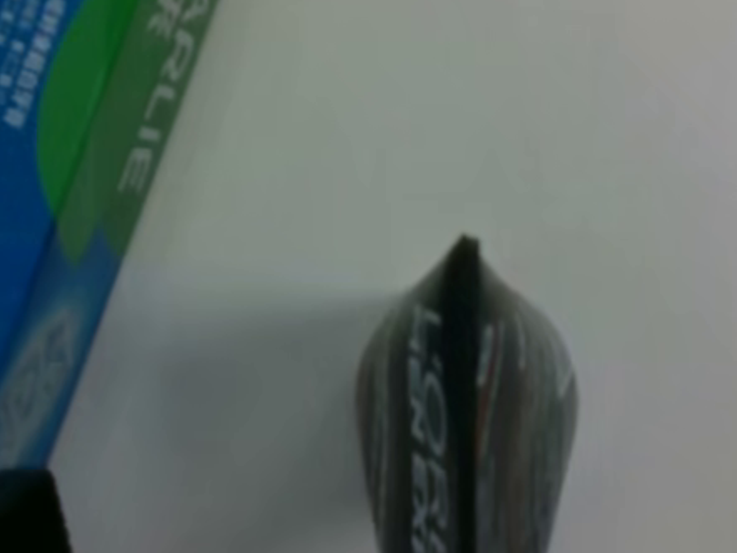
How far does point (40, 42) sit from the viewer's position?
0.636 ft

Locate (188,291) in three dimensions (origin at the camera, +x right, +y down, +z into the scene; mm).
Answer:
(-44, 4, 251)

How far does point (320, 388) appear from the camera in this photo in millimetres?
248

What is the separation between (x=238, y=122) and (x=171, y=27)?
3.6cm

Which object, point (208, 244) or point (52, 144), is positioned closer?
point (52, 144)

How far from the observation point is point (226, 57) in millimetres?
248

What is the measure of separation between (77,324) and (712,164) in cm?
15.1

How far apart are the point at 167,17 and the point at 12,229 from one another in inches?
2.14

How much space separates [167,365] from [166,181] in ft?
0.147

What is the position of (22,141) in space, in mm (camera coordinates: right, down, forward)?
(-65, -26, 195)

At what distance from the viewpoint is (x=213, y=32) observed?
24.7 centimetres

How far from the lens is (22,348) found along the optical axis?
0.204 m

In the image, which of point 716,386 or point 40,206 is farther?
point 716,386

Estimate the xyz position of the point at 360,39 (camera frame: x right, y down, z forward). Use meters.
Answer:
(-0.002, -0.058, 0.244)

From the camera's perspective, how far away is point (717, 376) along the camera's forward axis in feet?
0.781

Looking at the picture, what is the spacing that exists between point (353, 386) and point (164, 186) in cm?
6.7

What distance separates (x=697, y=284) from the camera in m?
0.238

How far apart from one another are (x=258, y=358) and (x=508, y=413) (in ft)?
0.381

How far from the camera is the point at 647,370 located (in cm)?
24.0

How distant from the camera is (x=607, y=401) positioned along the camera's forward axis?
0.791 feet
